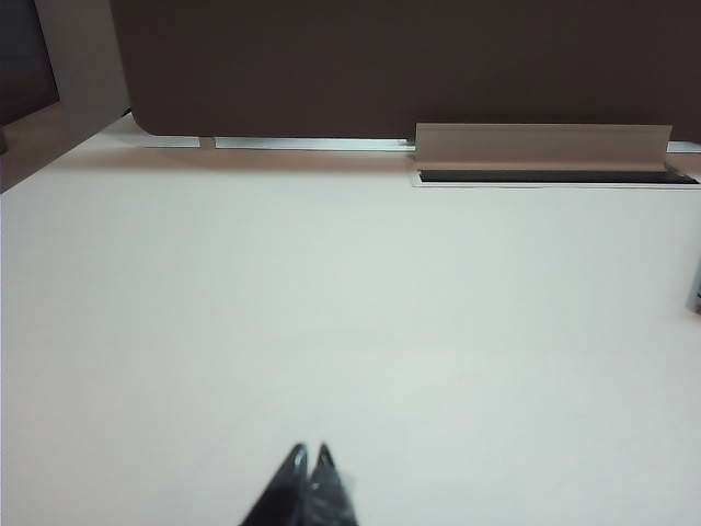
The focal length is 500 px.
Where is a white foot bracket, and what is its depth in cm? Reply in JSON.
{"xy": [541, 148], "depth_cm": 73.8}
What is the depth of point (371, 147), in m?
0.794
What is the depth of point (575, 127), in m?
0.724
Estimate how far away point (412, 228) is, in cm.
54.5
